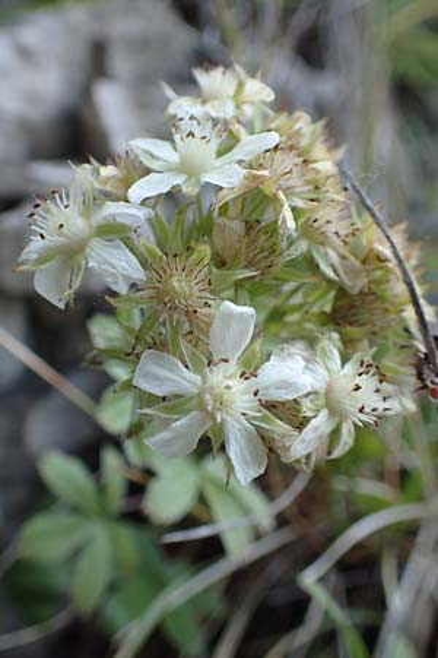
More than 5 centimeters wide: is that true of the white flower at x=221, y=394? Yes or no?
No

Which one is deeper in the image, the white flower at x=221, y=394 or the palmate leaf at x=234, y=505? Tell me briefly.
The palmate leaf is the farther one.

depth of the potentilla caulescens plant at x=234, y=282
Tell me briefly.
It's 16.4 centimeters away.

